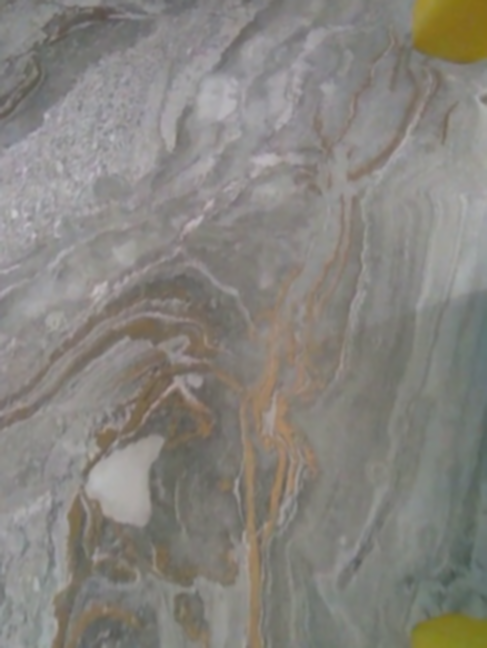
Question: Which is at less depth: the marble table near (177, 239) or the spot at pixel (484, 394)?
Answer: the spot at pixel (484, 394)

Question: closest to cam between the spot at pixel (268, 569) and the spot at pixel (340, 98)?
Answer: the spot at pixel (268, 569)

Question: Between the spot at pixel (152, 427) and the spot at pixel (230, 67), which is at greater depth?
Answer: the spot at pixel (230, 67)

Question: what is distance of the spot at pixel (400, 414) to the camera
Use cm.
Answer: 12.8 cm

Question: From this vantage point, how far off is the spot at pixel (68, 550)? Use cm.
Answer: 12.5 cm

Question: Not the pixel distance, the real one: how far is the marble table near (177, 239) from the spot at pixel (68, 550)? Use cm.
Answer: 8.9 cm

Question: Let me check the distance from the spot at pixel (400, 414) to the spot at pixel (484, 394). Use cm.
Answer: 2.0 cm

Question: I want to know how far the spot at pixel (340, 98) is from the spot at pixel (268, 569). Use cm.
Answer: 14.5 cm

